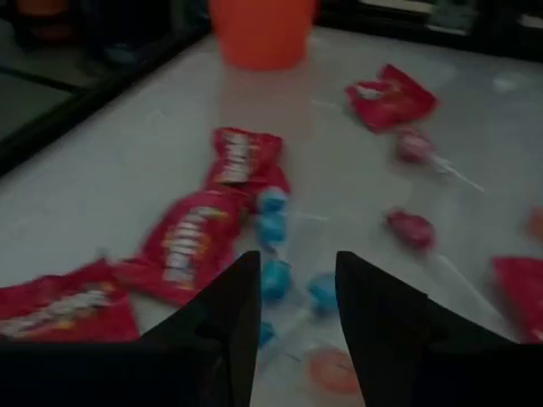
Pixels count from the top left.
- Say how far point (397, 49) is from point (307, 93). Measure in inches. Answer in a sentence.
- The straight-line distance between point (397, 49) and point (307, 93) is 6.8 inches.
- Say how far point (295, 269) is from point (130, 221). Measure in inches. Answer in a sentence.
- The straight-line distance between point (295, 269) and point (130, 221) is 5.0 inches.
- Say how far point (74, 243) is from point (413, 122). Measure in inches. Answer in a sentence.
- The straight-line distance between point (74, 243) and point (413, 122) is 12.4 inches.
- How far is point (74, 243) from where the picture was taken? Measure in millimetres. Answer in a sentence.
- Seen from the camera, point (74, 243) lies at a depth of 251 millimetres.
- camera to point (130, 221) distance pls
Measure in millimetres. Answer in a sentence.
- Along the camera's viewing axis, point (130, 221) is 266 millimetres out.
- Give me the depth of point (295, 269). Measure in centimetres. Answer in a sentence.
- From the lens, point (295, 269) is about 23.7 centimetres away.
